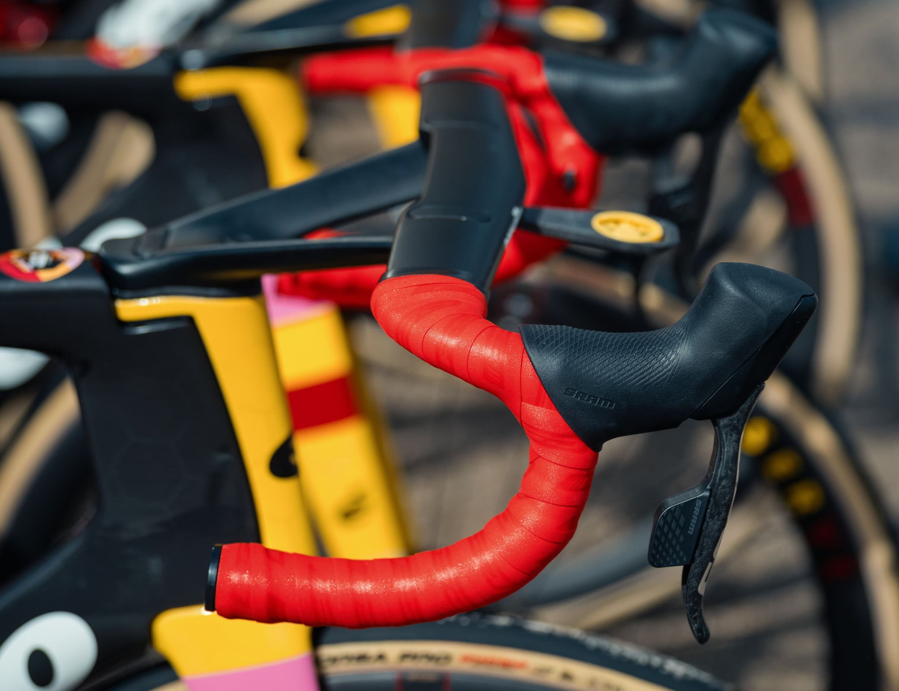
Query: In the real world, how long is the brake lever at (700,516), in mm? Reply in plain English.
Result: Lengthwise, the brake lever at (700,516) comes in at around 110 mm.
Query: Checking: how far is the brake lever at (700,516) from my camera right now, in mm? Reply in plain English.
Result: The distance from the camera to the brake lever at (700,516) comes out to 541 mm.
